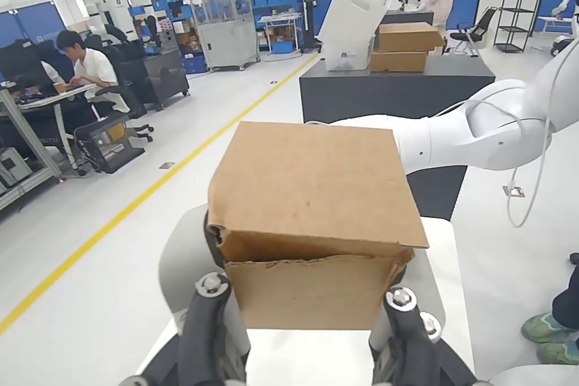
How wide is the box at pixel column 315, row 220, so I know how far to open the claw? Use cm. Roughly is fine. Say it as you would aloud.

Eight centimetres.

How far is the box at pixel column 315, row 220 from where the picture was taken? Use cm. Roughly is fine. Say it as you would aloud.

Ten centimetres.

